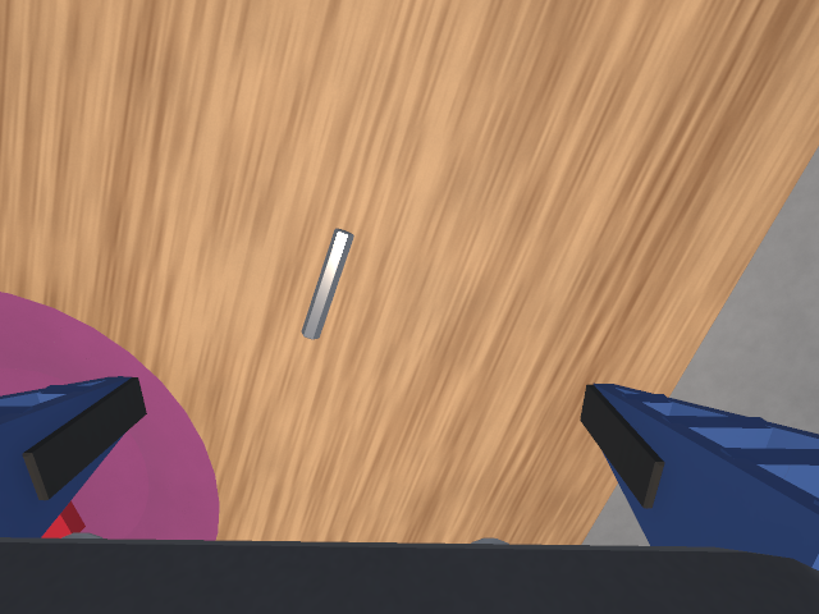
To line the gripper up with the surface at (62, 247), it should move 15.2 cm left and 1.9 cm up.
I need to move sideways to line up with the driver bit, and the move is 2.7 cm left.
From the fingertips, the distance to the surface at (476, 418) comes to 12.8 cm.
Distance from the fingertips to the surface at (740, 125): 19.7 cm.
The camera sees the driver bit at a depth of 17.1 cm.
